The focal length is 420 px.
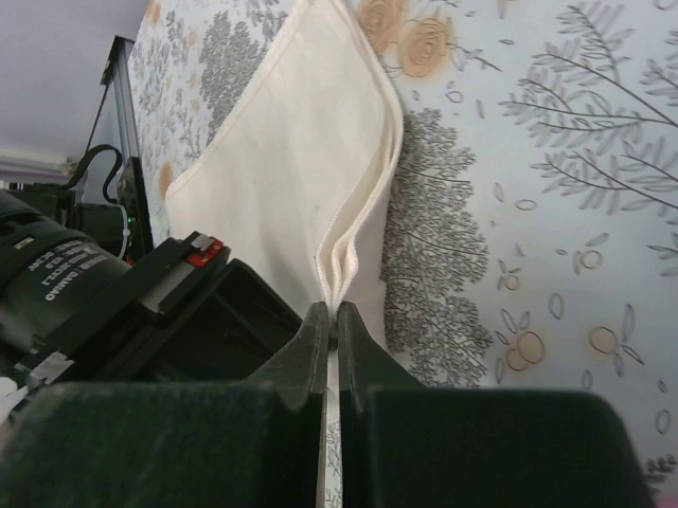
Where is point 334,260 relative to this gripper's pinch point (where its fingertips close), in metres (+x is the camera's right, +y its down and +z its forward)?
(-0.001, -0.018, 0.007)

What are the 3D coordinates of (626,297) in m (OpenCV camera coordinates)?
(0.090, 0.012, 0.130)

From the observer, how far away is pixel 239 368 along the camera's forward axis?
17.8 cm

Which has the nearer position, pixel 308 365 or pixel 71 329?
pixel 308 365

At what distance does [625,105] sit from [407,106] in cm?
9.3

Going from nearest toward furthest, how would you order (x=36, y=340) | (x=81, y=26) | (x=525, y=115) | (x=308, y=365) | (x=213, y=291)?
(x=308, y=365) < (x=36, y=340) < (x=525, y=115) < (x=213, y=291) < (x=81, y=26)

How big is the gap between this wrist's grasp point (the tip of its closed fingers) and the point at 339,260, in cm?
2.0

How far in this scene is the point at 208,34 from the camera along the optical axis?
379 mm

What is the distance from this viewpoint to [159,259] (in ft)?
0.561

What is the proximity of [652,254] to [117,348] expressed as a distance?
181 mm

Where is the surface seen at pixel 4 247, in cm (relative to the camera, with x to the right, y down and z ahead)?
(-12.9, -0.4, 15.8)

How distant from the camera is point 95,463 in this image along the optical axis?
3.1cm

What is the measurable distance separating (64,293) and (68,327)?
0.024 meters

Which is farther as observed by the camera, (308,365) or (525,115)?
(525,115)

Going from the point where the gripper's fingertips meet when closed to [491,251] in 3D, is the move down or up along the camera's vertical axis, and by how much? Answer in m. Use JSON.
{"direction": "up", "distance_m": 0.022}

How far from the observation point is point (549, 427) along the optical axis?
3.2cm

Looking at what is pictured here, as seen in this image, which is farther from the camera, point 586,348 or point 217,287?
point 217,287

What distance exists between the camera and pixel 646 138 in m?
0.128

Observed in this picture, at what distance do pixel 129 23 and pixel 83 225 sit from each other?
13.21 inches

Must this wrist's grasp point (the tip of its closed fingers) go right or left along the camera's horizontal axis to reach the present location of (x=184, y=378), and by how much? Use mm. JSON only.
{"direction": "left", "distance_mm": 58}

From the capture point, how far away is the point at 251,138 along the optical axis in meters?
0.300

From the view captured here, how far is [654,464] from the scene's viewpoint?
0.123m

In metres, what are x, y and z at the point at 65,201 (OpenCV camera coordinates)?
(-0.288, -0.060, 0.432)

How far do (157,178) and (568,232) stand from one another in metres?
0.430

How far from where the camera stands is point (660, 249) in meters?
0.124

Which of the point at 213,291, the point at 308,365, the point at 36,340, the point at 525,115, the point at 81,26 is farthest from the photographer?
the point at 81,26
